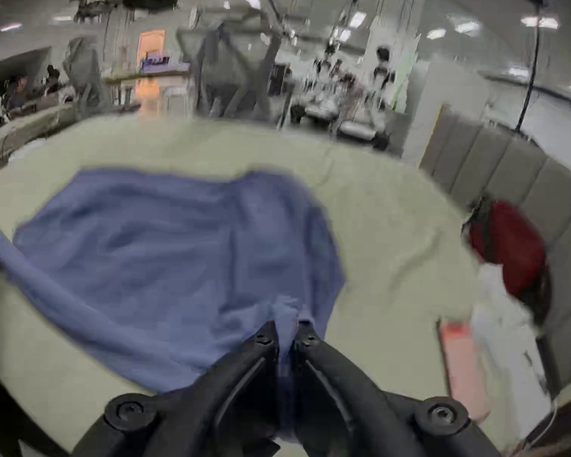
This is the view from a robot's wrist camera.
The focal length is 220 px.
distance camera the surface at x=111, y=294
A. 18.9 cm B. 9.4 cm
A
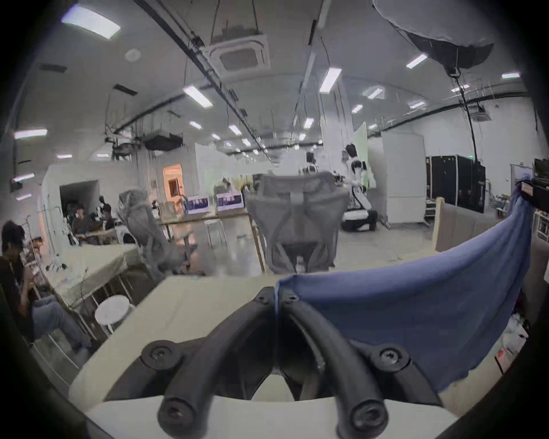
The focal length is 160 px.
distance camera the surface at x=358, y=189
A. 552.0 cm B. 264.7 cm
B
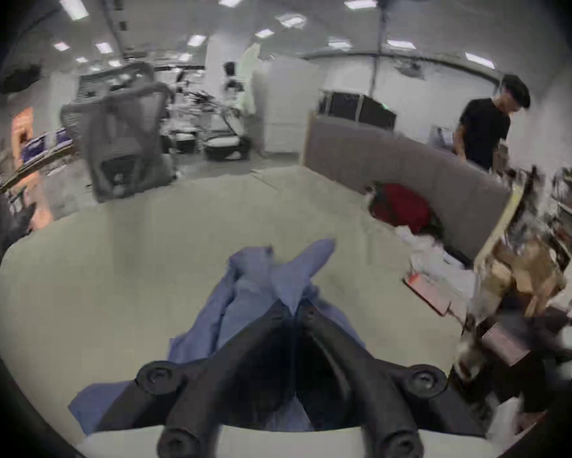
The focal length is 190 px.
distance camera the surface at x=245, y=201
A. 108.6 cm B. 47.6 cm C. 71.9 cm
C
